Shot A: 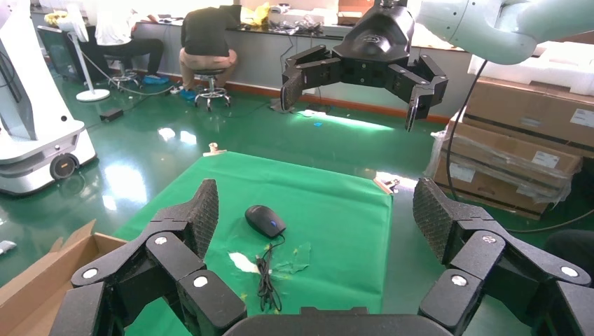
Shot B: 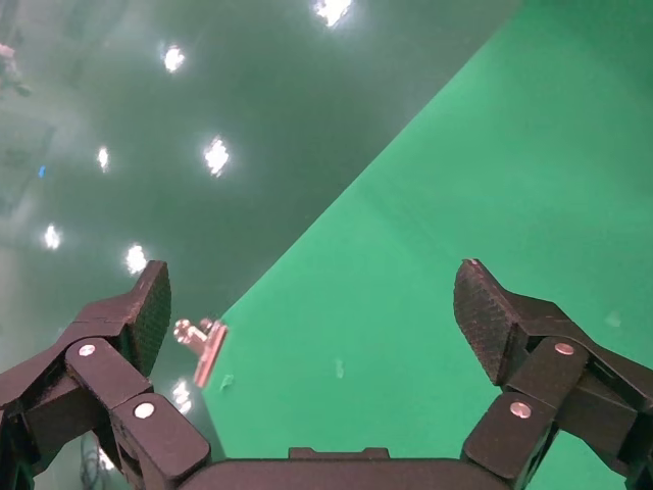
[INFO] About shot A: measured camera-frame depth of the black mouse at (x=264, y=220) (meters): 0.68
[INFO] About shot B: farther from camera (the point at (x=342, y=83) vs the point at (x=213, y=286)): point at (x=213, y=286)
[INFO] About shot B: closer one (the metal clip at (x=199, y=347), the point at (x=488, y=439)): point at (x=488, y=439)
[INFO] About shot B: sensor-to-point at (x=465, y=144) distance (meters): 0.32
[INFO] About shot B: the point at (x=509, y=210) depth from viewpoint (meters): 0.30
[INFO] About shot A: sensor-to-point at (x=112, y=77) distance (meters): 3.16
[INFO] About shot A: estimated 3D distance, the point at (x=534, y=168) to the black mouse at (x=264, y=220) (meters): 1.80
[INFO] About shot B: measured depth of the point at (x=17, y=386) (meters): 0.09
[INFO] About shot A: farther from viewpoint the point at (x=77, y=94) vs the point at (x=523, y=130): point at (x=77, y=94)
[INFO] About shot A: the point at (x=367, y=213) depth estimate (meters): 0.75
